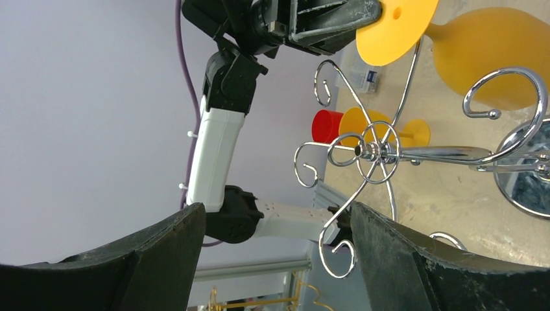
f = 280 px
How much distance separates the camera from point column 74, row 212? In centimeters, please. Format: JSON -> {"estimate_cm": 70.2}
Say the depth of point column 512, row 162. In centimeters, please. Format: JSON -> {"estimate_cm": 40.8}
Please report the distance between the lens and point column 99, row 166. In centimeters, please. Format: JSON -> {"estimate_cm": 70.0}
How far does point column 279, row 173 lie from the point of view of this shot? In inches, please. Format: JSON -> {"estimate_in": 35.0}
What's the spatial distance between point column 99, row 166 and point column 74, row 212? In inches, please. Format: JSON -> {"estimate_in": 5.3}
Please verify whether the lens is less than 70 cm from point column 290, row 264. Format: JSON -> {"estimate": false}
